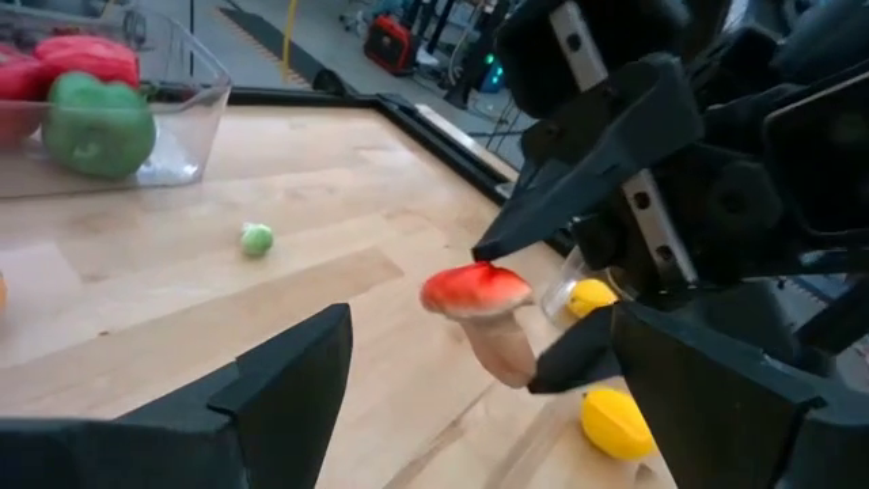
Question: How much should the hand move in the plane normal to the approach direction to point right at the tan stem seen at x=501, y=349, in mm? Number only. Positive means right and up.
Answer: [5, -2]

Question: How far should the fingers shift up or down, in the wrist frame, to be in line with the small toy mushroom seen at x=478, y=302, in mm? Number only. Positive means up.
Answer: 11

